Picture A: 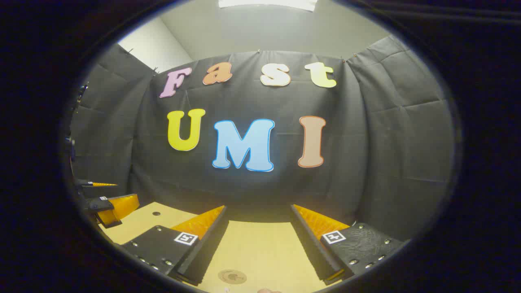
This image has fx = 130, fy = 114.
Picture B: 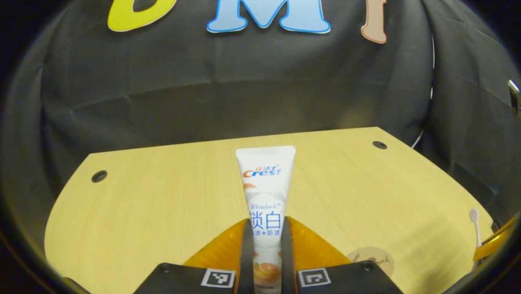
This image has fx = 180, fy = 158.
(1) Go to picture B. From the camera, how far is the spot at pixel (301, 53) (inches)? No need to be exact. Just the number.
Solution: 19
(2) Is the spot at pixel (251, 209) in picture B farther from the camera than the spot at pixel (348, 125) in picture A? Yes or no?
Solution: no
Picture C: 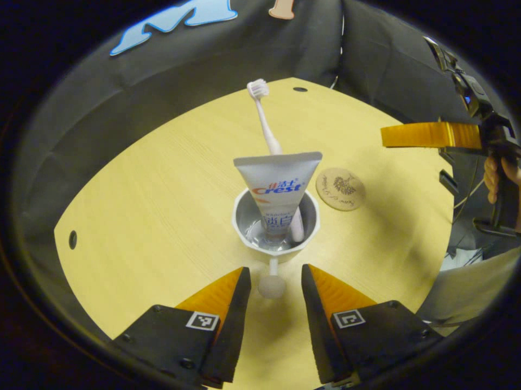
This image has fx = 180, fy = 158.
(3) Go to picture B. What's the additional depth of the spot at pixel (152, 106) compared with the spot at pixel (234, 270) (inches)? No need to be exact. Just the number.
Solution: 17
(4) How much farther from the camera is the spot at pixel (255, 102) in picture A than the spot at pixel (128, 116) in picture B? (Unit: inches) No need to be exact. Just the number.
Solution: 5
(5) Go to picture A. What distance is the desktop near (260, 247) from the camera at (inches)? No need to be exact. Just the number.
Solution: 16
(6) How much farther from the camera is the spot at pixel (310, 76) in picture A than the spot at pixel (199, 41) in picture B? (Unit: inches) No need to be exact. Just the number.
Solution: 7
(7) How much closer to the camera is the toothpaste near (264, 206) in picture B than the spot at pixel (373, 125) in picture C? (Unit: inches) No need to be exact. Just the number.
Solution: 8
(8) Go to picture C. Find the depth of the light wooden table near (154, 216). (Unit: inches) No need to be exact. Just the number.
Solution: 9
